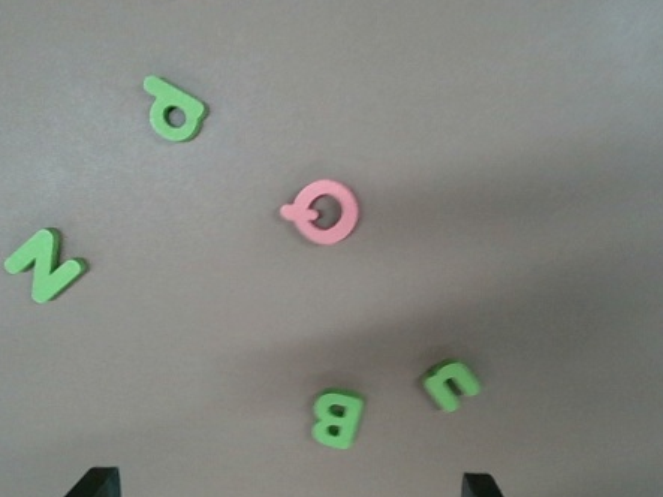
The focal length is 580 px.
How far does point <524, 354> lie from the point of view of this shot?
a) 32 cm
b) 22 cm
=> a
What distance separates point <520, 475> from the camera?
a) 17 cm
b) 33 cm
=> b
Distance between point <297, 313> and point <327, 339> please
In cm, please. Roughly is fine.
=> 2 cm
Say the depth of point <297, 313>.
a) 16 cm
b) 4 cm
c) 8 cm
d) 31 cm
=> d
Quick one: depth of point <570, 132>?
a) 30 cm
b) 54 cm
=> a
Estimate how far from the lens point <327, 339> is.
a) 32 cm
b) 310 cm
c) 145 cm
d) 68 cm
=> a
